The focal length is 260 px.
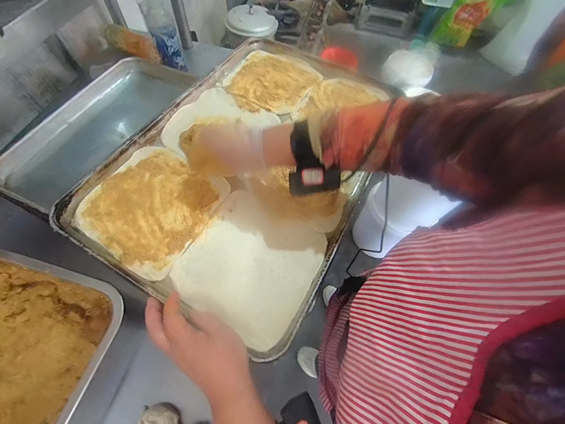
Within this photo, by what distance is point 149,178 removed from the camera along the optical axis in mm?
439

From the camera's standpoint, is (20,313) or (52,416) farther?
(20,313)

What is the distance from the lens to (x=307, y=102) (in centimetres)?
56.3

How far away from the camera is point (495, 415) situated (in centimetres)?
15.1

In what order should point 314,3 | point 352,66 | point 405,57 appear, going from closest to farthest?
point 405,57 → point 352,66 → point 314,3

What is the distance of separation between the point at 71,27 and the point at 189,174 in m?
0.776

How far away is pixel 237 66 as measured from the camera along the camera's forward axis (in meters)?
0.617

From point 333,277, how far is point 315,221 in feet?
3.172

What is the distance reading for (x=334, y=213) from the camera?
1.420 feet

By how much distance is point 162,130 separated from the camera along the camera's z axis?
0.498m

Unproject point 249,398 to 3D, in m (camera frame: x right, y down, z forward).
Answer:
(-0.036, 0.199, 0.274)

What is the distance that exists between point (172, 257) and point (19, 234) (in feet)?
2.023

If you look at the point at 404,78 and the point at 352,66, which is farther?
the point at 352,66

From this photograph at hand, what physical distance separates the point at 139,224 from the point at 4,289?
10.43 inches

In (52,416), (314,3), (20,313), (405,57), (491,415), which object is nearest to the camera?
(491,415)

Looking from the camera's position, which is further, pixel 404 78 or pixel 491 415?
pixel 404 78

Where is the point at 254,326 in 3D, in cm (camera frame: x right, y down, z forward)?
(-3.7, 15.3, 34.2)

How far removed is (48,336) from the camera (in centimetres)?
40.9

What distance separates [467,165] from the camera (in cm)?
22.7

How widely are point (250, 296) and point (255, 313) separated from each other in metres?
0.023

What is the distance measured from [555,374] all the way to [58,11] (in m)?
1.216

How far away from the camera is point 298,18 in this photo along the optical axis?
5.800 feet

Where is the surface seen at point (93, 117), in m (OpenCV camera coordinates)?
(-0.405, -0.203, 0.549)
